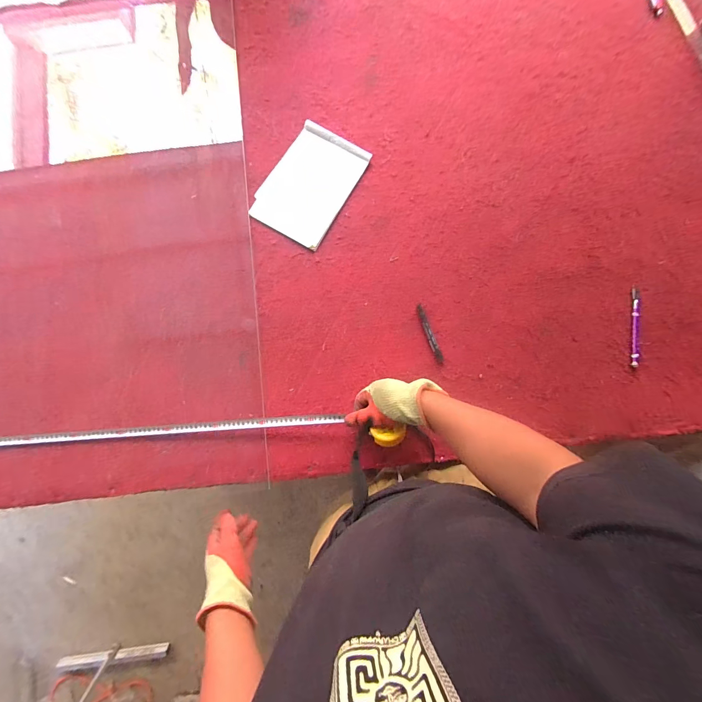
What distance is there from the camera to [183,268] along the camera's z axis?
755 millimetres

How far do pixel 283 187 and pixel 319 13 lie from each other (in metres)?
0.480

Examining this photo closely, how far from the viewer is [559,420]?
709mm

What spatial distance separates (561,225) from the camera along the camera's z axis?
768 mm

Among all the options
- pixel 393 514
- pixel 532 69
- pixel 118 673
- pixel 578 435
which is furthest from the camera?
pixel 118 673

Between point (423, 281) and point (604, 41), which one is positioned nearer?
point (423, 281)

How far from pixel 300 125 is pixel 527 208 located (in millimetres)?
566

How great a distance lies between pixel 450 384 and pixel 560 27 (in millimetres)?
969

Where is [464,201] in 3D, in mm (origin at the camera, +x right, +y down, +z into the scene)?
(258, -342, 785)

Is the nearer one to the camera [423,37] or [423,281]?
[423,281]

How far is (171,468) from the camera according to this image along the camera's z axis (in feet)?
2.279

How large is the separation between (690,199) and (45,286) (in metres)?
1.451

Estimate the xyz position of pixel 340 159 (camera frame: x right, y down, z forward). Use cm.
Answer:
(-2.4, -44.2, 79.4)

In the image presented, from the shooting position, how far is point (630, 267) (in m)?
0.764

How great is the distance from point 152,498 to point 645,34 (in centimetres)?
225.3

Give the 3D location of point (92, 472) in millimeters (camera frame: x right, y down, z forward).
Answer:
(-523, 245, 698)

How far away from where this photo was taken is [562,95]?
0.825 meters

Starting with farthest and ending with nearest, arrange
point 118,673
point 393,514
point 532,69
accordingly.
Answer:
1. point 118,673
2. point 532,69
3. point 393,514

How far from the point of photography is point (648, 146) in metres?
0.796

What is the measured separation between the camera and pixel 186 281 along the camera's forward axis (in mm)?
750

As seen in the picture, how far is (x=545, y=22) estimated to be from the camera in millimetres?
876

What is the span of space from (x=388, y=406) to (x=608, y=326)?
1.689 ft

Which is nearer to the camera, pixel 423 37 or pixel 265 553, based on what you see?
pixel 423 37
